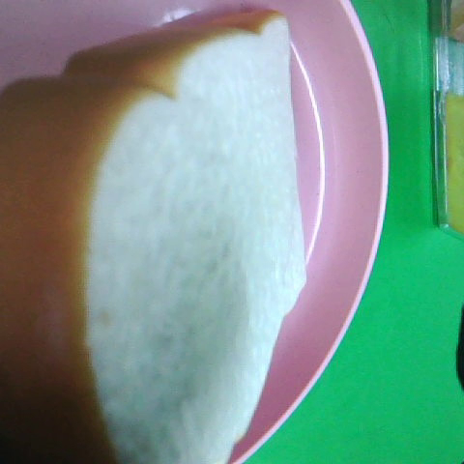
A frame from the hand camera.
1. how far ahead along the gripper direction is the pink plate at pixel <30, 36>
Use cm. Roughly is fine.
4 centimeters.
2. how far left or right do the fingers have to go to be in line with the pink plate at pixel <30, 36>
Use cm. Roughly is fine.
Left 7 centimeters.
